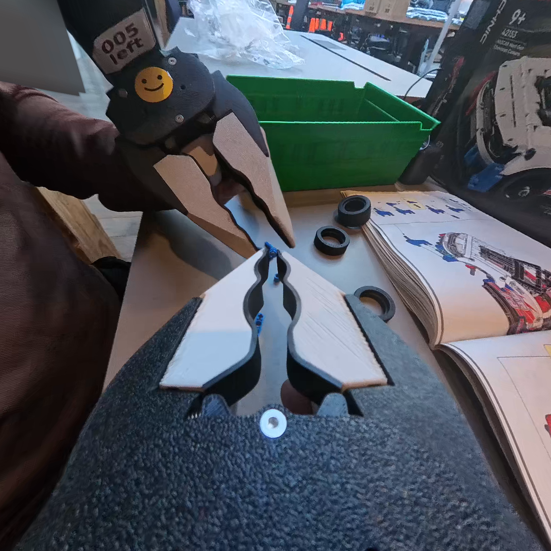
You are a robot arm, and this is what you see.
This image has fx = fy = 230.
Euclidean the open instruction book near 447,253–the green bin near 328,149: 203 mm
proximity winner the green bin near 328,149 vs the silver screw near 273,423: the silver screw
the point at 519,110 z distance from camera: 308 mm
straight-line distance the silver screw near 273,423 to the point at 304,192: 367 mm
the open instruction book near 447,253 camera distance: 262 mm
Distance (the point at 328,228, the point at 220,152): 179 mm
measured distance the point at 543,104 to the point at 519,110: 26 mm
deeper object, the point at 463,144 vs the point at 117,70: the point at 463,144
